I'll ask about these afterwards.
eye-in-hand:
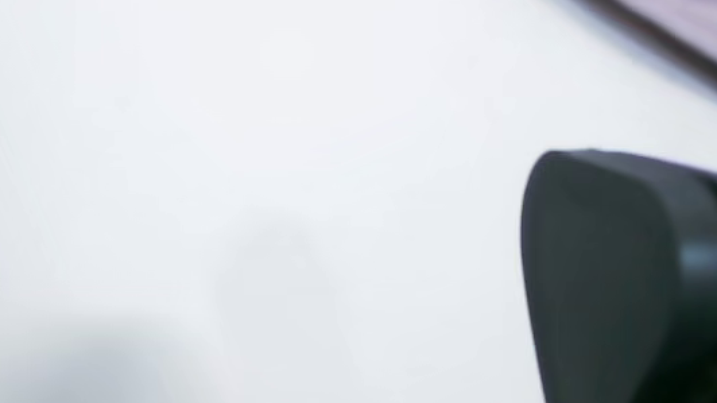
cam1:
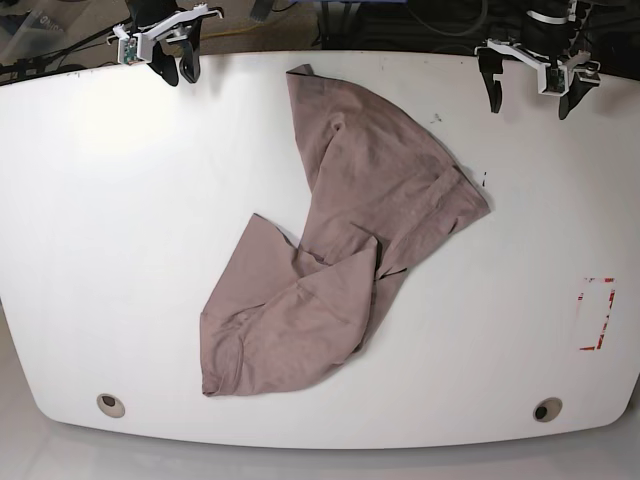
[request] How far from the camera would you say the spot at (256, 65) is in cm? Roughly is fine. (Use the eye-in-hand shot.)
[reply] 22 cm
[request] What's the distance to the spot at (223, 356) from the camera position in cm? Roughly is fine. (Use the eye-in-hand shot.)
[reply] 19 cm
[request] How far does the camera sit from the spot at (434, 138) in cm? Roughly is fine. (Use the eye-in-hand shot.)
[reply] 21 cm
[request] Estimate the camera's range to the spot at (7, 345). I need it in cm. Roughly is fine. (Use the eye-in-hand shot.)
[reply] 20 cm
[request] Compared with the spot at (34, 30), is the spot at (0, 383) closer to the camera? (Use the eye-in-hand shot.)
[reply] yes
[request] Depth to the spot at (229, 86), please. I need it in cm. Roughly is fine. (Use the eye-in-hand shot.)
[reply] 22 cm
